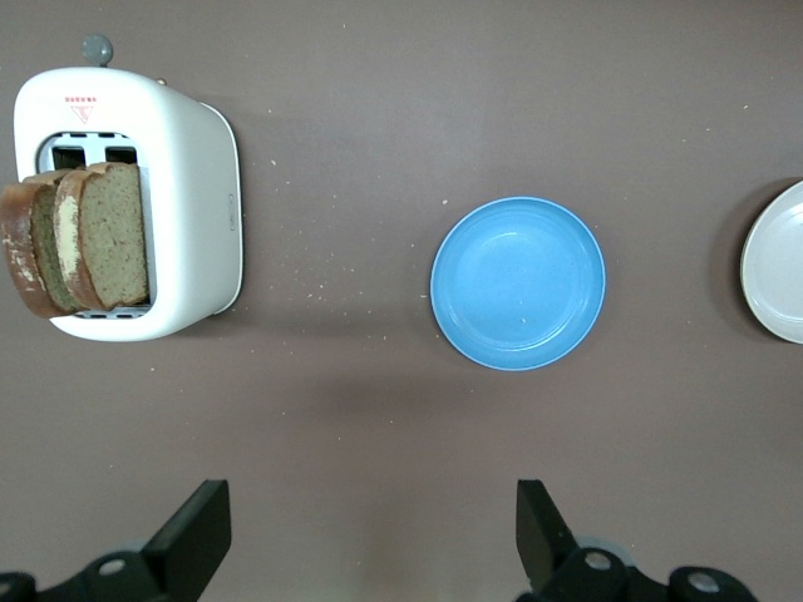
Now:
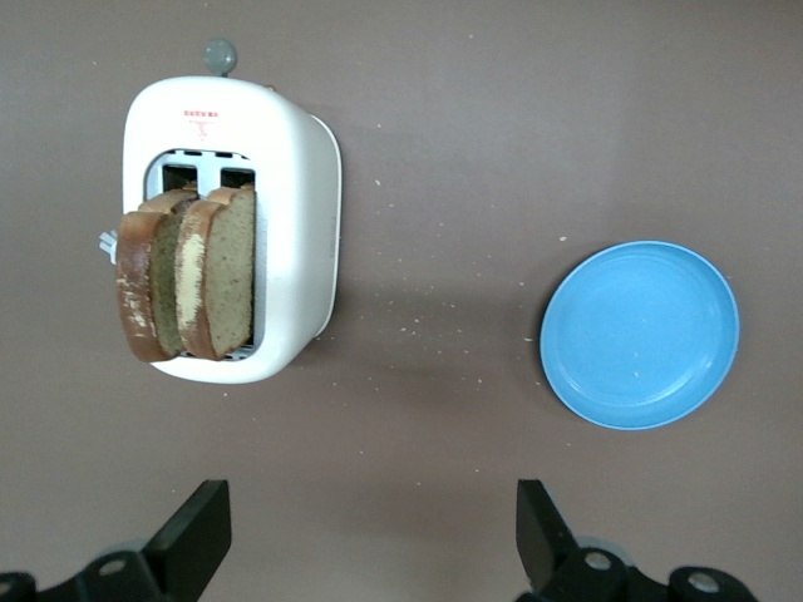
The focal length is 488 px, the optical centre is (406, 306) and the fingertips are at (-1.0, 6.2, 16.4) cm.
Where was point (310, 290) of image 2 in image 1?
[204, 254]
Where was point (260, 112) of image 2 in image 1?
[135, 95]
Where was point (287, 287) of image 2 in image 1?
[176, 249]
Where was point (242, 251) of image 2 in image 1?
[126, 217]
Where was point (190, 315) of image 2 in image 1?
[71, 267]
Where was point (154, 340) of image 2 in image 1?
[45, 294]
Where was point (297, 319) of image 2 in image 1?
[191, 278]
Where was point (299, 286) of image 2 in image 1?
[188, 248]
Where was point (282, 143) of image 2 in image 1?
[157, 122]
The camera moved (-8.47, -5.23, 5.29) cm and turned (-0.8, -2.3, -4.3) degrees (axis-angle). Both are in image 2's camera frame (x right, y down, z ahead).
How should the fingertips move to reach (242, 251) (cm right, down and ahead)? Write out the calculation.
Same point in image 1: (126, 217)
Lens distortion: small
Corrected for the turn = (126, 217) rotated by (0.8, 2.3, 4.3) degrees = (158, 192)
Disparity in x = 158 − 242 = -84 px
Pixels from centre = 158 − 406 = -248 px
Depth = (focal length × move right − pixels from centre × move ahead) ÷ disparity = (488 × (-8.47) − (-248) × 5.29) ÷ (-84) = (-4133.36 − (-1311.92)) ÷ (-84) = -2821.44 ÷ (-84) = 33.6 cm
Right of the camera = (x − centre x) × depth ÷ focal length = (242 − 406) × 33.6 ÷ 488 = -11.3 cm
Down from the camera = (y − centre y) × depth ÷ focal length = (251 − 306) × 33.6 ÷ 488 = -3.8 cm
Offset = (right, down, depth) − fingertips = (-11.3, -3.8, 33.6) − (-1.0, 6.2, 16.4) = (-10.3, -10.0, 17.2) cm
Is that point where the fingertips would close? no
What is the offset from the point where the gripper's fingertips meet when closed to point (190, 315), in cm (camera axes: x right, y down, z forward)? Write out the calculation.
Same point in image 1: (71, 267)
Lens distortion: small
Corrected for the turn = (71, 267) rotated by (0.8, 2.3, 4.3) degrees = (103, 238)
Disparity in x = 103 − 190 = -87 px
Pixels from centre = 103 − 406 = -303 px
Depth = (focal length × move right − pixels from centre × move ahead) ÷ disparity = (488 × (-8.47) − (-303) × 5.29) ÷ (-87) = (-4133.36 − (-1602.87)) ÷ (-87) = -2530.49 ÷ (-87) = 29.1 cm
Right of the camera = (x − centre x) × depth ÷ focal length = (190 − 406) × 29.1 ÷ 488 = -12.9 cm
Down from the camera = (y − centre y) × depth ÷ focal length = (315 − 306) × 29.1 ÷ 488 = 0.5 cm
Offset = (right, down, depth) − fingertips = (-12.9, 0.5, 29.1) − (-1.0, 6.2, 16.4) = (-11.9, -5.7, 12.7) cm
Is that point where the fingertips would close? no
